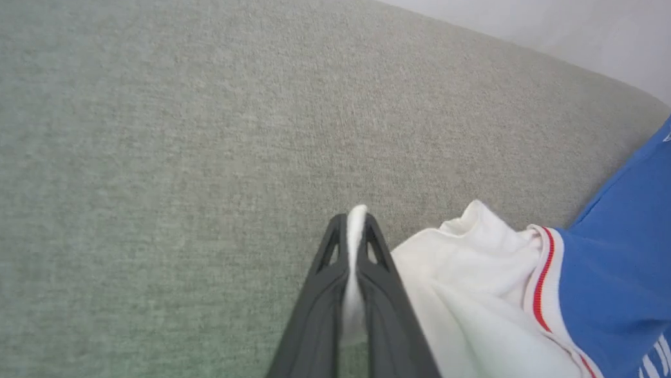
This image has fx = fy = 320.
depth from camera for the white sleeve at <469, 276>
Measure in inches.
5.3 inches
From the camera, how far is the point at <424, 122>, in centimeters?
20.1 centimeters
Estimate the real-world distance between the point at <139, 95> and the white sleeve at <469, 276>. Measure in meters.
0.171 meters
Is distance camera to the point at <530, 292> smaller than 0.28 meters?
yes
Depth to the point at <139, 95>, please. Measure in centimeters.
15.5 centimeters
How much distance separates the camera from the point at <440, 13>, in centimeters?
46.4 centimeters
